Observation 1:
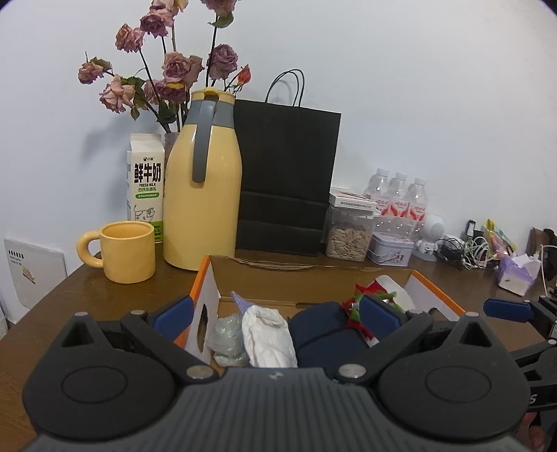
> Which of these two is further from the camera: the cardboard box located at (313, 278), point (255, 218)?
point (255, 218)
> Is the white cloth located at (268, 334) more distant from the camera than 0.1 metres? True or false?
True
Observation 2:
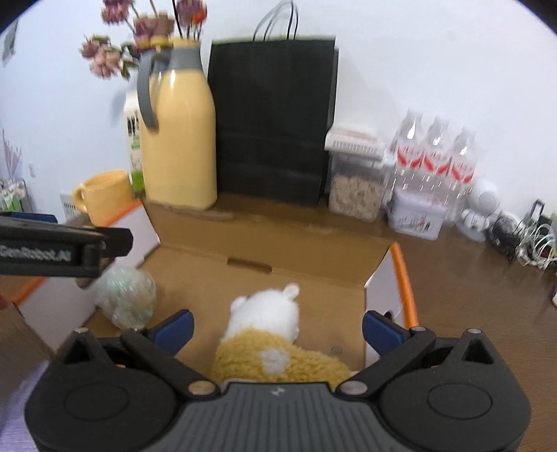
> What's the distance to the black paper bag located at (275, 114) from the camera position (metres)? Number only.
0.434
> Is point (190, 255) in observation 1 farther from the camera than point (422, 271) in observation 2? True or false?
True
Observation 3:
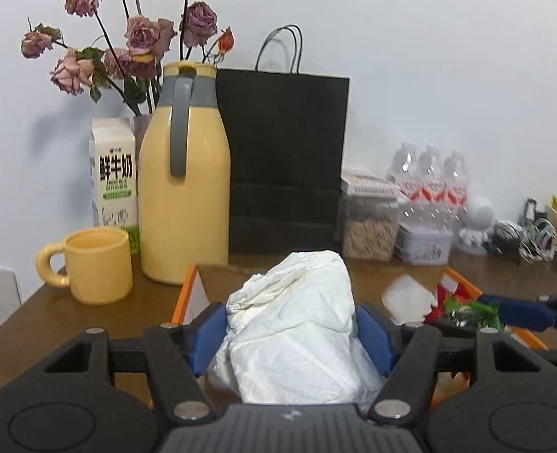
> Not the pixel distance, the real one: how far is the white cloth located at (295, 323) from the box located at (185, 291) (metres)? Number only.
0.213
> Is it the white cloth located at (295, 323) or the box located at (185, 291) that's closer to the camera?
white cloth
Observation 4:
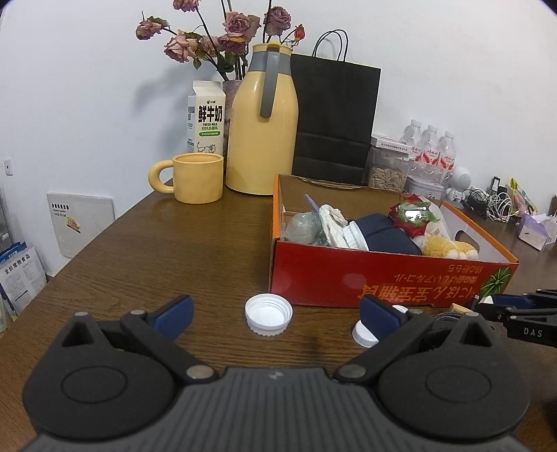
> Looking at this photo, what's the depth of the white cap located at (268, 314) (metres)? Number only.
0.219
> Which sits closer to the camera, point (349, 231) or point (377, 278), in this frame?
point (377, 278)
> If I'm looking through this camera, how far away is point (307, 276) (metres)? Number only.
0.232
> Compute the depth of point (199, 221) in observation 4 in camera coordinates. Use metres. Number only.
0.398
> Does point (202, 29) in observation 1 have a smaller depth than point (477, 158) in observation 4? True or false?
True
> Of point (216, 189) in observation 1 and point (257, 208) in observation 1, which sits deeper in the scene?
point (257, 208) in observation 1
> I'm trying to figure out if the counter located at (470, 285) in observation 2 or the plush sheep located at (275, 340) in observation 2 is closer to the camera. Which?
plush sheep
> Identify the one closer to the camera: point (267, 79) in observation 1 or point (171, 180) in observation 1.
point (171, 180) in observation 1
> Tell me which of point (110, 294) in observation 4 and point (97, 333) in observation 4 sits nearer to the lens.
point (97, 333) in observation 4
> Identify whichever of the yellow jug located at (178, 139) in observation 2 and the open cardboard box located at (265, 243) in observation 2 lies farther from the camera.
yellow jug
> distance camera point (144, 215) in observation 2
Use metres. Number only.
0.323
